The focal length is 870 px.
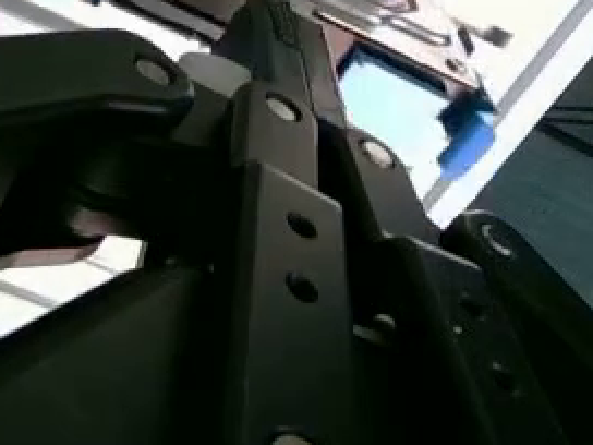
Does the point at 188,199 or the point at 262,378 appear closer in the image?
the point at 262,378

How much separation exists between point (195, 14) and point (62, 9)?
0.183m

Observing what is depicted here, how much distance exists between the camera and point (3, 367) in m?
0.070

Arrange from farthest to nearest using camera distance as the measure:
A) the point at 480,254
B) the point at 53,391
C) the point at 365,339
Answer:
the point at 480,254 → the point at 365,339 → the point at 53,391

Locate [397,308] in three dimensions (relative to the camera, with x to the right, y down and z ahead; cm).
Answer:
(1.1, 0.9, 10.0)

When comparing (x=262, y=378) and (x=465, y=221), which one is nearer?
(x=262, y=378)

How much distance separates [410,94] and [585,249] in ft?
4.776

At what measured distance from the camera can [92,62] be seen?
0.106m

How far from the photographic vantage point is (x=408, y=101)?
0.205 m

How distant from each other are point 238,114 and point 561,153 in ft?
4.599

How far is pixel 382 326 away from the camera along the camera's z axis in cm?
10.1

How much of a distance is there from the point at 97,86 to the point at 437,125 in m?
0.123

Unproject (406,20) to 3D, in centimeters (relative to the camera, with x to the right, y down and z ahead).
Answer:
(2.7, -5.0, 21.3)

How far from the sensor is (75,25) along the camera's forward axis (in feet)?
1.173

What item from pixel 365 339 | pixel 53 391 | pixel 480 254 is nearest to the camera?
pixel 53 391

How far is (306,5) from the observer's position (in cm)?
19.0

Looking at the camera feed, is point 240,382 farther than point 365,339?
No

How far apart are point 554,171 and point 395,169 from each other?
1403 millimetres

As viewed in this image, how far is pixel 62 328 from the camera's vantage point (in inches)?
3.03

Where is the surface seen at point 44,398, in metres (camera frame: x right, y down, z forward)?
(-0.020, 0.014, 0.070)

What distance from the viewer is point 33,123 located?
9.4 centimetres

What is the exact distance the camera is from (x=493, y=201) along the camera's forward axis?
58.97 inches
